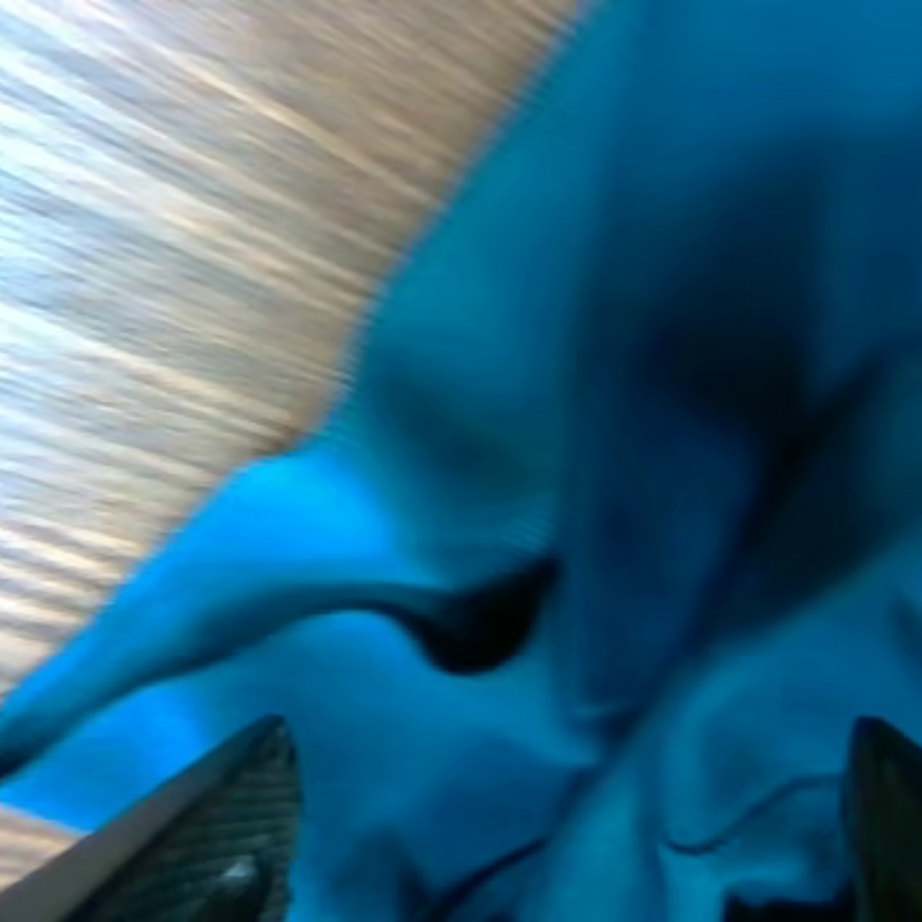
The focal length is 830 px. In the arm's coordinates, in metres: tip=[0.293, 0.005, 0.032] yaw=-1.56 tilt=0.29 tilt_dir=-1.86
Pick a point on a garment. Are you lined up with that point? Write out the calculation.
Garment: pixel (800, 449)
Spot straight below the gripper: (498, 546)
Offset right in the picture ≈ 0.052 m
Offset up in the picture ≈ 0.009 m
Picture right, in the arm's axes = (cos(yaw), sin(yaw)) = (cos(-1.56), sin(-1.56)) = (0.011, -1.000)
Picture up, in the arm's axes = (-sin(yaw), cos(yaw)) = (1.000, 0.011)
Move = offset right × picture right + offset up × picture up = 0.052 × (0.011, -1.000) + 0.009 × (1.000, 0.011) = (0.010, -0.052) m
New position = tip + move = (0.293, 0.005) + (0.010, -0.052) = (0.303, -0.047) m
Length of the move = √(0.010² + (-0.052)²) = 0.053 m
Lined up (within 0.02 m)? 0.053 ≥ 0.02, so no
